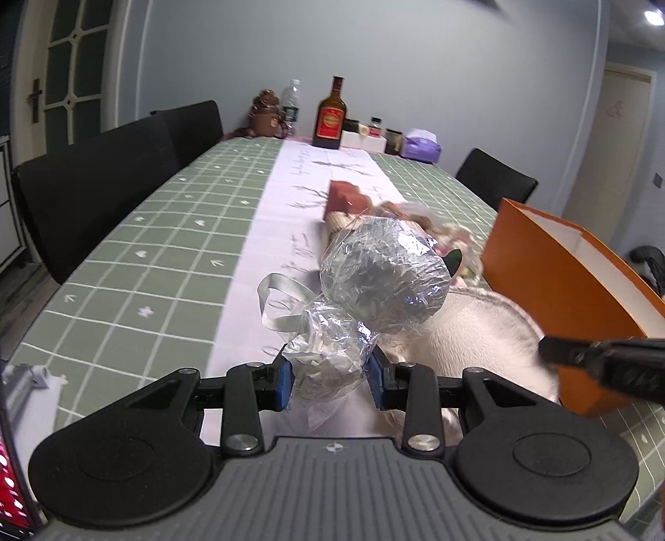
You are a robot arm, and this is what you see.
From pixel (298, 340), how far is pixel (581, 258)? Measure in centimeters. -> About 54.7cm
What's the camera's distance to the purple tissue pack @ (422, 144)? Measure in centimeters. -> About 107.8cm
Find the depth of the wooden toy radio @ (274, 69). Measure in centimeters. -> No wooden toy radio in view
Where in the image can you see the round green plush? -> Not visible
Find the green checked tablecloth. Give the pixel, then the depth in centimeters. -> (158, 233), 36.3cm
